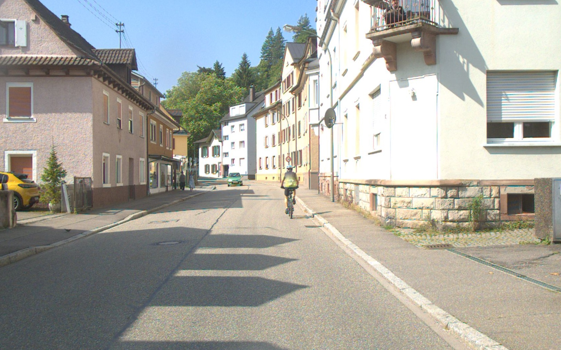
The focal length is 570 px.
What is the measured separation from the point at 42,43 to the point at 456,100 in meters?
17.1

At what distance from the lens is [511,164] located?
13980 millimetres

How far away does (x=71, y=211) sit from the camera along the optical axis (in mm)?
20995

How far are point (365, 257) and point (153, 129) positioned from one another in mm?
29606

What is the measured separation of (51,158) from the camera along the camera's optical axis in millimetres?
21308

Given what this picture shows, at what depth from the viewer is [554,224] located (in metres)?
10.9

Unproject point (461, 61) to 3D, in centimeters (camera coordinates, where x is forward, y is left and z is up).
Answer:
(1398, -444, 266)

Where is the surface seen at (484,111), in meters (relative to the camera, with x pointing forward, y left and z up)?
(13.65, -4.88, 1.46)

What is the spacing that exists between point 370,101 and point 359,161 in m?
3.20

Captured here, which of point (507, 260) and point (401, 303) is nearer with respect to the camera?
point (401, 303)

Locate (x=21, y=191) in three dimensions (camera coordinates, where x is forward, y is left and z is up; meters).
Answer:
(21.17, 9.72, -0.60)

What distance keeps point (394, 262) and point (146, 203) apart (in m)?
21.1

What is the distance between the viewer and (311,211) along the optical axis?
21684 millimetres

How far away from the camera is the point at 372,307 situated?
21.7 ft

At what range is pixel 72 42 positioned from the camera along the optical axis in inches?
1021

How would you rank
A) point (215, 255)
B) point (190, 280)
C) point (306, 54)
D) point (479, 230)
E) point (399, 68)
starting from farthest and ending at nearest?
1. point (306, 54)
2. point (399, 68)
3. point (479, 230)
4. point (215, 255)
5. point (190, 280)

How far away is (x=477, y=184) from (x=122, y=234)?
369 inches

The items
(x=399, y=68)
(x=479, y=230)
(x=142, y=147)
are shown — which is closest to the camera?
(x=479, y=230)

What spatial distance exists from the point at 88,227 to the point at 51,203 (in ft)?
16.1

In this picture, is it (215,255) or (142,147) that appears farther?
(142,147)

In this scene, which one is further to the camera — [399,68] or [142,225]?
[142,225]

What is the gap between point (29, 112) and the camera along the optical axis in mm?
23086

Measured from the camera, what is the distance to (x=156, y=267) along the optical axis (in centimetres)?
925
